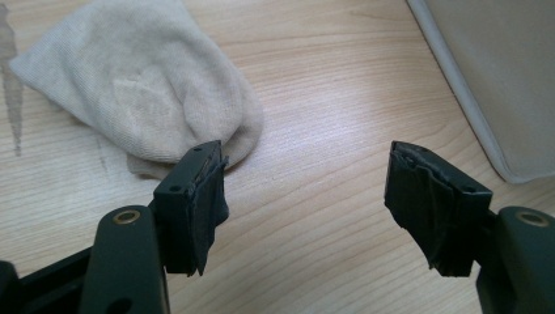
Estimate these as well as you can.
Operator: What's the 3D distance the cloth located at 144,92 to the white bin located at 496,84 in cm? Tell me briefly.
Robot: Somewhere around 20.0 cm.
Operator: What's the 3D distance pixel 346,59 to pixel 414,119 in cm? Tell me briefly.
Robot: Somewhere around 6.0 cm.
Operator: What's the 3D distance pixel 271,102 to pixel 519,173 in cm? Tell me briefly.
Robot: Somewhere around 16.0 cm.
